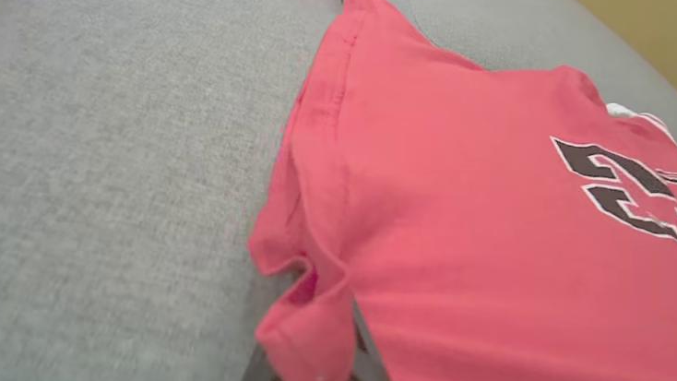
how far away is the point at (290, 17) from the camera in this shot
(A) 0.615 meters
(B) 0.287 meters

B

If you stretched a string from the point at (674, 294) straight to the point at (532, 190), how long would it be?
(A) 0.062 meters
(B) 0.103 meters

A

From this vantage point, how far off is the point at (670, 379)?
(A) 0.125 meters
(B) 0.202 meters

A

